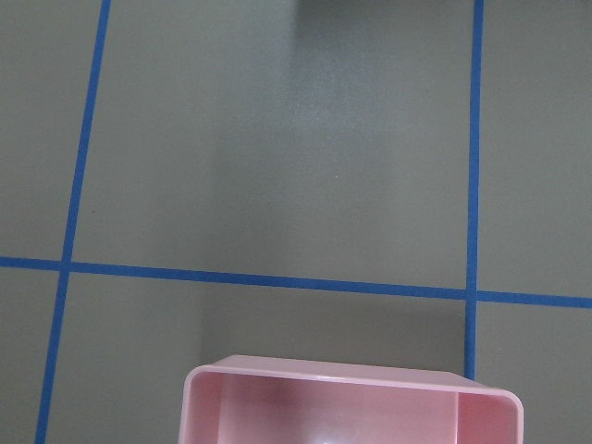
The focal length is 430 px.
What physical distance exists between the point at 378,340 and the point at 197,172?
24.8 centimetres

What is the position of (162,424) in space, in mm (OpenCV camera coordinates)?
(-129, 195, 410)

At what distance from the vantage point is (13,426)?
0.413 metres

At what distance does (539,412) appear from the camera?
0.404 meters

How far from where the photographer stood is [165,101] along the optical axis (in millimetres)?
452

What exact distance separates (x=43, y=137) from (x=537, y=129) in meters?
0.515

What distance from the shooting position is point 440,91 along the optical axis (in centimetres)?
44.6

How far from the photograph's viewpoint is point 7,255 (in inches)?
17.12

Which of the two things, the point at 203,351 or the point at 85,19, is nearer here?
the point at 203,351

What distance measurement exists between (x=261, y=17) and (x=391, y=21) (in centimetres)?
14.0

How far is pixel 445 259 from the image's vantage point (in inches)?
16.69

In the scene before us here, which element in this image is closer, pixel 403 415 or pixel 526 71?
pixel 403 415

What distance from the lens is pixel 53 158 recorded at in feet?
1.465

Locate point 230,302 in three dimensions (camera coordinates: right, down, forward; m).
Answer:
(-0.066, 0.081, 0.423)

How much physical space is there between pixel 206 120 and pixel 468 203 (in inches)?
11.08

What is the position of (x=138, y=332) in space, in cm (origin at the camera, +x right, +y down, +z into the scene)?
(-15.7, 11.0, 42.2)

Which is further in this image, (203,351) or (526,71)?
(526,71)

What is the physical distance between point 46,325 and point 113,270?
0.084 metres

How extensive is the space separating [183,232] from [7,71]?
265 mm

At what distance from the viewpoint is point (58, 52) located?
1.514 ft

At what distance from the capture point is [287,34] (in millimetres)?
458
